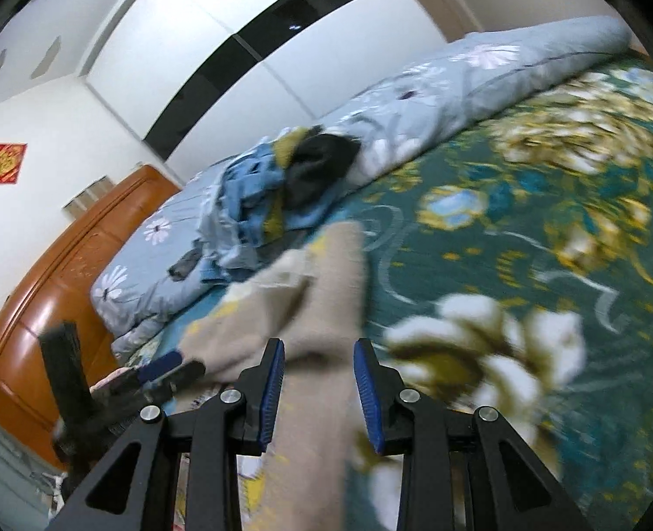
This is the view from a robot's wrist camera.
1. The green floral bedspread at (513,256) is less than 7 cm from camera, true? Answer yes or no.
no
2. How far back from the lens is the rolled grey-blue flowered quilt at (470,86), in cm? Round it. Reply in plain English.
The range from the camera to the rolled grey-blue flowered quilt at (470,86) is 30 cm.
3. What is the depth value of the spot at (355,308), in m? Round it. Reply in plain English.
The z-distance from the camera to the spot at (355,308) is 0.21 m.
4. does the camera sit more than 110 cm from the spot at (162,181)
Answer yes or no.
yes
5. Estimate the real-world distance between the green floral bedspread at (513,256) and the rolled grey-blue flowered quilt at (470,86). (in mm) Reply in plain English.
As the crow flies, the green floral bedspread at (513,256) to the rolled grey-blue flowered quilt at (470,86) is 318 mm.
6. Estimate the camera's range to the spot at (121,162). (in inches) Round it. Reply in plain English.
From the lens, the spot at (121,162) is about 54 in away.
